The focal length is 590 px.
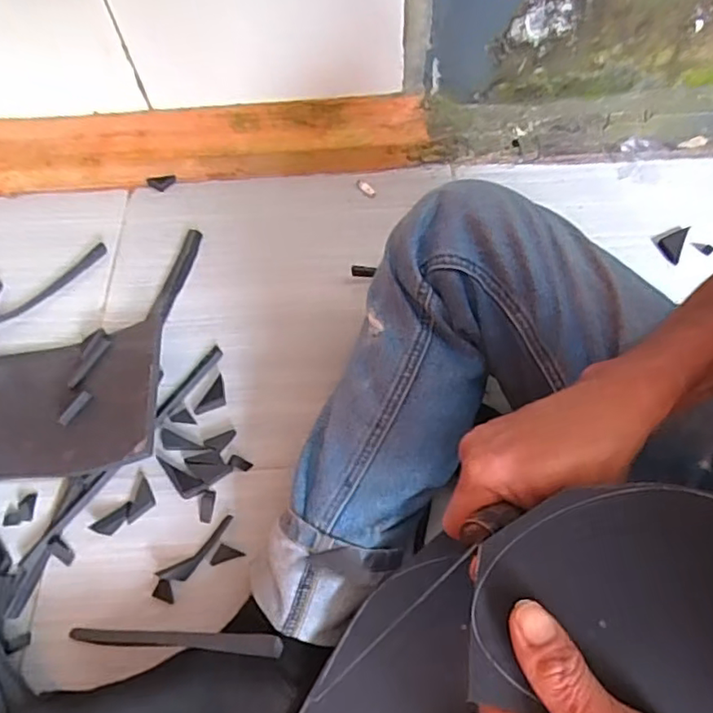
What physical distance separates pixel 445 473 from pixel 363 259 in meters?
0.304

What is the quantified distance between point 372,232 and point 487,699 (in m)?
0.546

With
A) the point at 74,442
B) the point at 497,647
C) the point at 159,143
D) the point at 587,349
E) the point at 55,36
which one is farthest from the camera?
the point at 159,143

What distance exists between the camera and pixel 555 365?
41.2 centimetres

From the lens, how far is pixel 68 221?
73.5 centimetres

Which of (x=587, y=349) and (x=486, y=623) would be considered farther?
(x=587, y=349)

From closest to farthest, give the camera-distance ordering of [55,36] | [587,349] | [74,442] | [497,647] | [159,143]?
[497,647]
[587,349]
[74,442]
[55,36]
[159,143]

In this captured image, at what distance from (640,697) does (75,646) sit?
439 millimetres

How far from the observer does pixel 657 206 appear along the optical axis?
0.691 meters

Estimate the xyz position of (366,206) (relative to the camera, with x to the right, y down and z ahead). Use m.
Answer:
(0.013, -0.177, 0.718)

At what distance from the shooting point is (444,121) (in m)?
0.735

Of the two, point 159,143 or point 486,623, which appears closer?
point 486,623

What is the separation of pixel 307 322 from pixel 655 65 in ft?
1.687

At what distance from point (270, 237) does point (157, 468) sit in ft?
0.986

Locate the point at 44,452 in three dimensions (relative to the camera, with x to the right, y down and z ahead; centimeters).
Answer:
(-28.5, 9.0, 54.5)

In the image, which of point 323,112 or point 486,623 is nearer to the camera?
point 486,623

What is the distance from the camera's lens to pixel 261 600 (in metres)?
0.427

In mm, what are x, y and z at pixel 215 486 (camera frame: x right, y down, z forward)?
(-129, 120, 536)

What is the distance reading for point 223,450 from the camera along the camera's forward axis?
55.7 centimetres

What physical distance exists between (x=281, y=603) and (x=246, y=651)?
4.0 centimetres

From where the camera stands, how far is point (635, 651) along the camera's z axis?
0.226m

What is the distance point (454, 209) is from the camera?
44.2 cm

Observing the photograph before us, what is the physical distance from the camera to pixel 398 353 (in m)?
0.449
